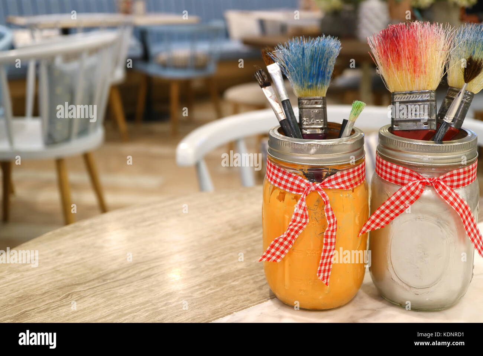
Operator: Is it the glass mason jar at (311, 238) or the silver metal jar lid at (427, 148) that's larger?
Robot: glass mason jar
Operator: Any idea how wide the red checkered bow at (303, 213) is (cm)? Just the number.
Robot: 8.5
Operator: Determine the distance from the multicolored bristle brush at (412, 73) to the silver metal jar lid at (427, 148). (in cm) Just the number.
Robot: 6.6
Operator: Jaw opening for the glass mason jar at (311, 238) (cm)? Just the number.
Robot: 9.3
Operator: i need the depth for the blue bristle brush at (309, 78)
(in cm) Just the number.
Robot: 67.6
